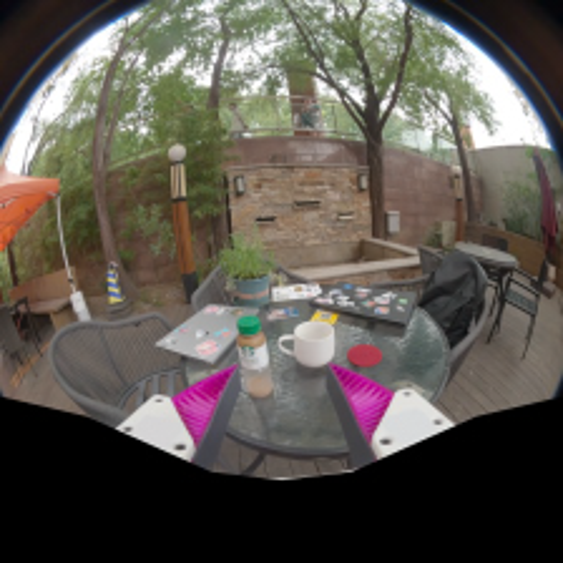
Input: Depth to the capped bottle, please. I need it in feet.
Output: Approximately 1.2 feet
